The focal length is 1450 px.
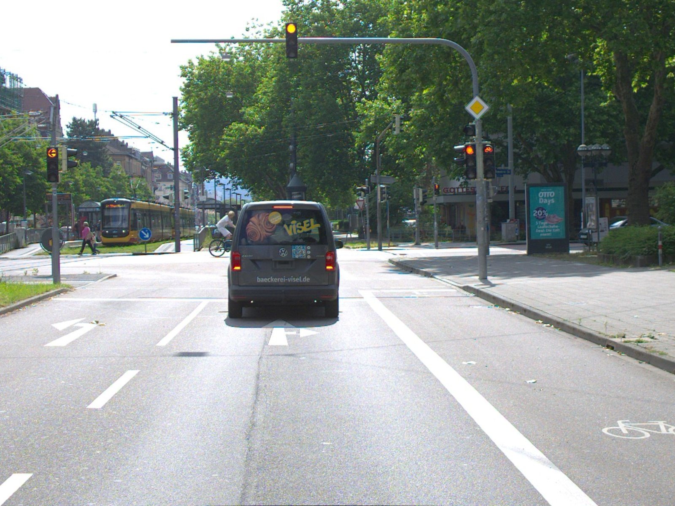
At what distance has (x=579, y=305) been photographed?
2348 centimetres

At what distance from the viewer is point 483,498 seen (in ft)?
26.5

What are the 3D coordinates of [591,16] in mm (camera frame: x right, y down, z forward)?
(9099, -8424, 51977)

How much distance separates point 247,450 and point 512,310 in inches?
609

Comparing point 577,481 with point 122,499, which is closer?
point 122,499

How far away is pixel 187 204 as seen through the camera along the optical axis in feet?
244

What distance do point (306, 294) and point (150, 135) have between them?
53512mm

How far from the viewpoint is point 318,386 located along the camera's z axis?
526 inches

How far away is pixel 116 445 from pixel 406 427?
233 cm

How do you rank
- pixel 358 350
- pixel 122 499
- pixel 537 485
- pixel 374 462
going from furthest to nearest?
pixel 358 350 > pixel 374 462 > pixel 537 485 > pixel 122 499

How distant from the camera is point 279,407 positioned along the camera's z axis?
39.0ft

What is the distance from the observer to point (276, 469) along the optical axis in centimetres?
901

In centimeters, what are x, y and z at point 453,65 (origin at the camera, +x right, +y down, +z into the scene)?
(475, -760, 5920)

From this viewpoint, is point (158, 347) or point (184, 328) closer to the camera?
point (158, 347)

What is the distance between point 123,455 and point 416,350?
310 inches

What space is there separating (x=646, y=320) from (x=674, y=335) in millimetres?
2308

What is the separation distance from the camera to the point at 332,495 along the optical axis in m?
8.09

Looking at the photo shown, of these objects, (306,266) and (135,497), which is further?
(306,266)

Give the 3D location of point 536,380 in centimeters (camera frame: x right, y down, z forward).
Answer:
(191, 122, 1392)

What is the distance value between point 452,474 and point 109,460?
2.19 metres

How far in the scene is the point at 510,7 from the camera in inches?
1761

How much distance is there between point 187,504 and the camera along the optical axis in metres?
7.89

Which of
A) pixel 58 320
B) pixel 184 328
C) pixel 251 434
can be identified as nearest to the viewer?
pixel 251 434
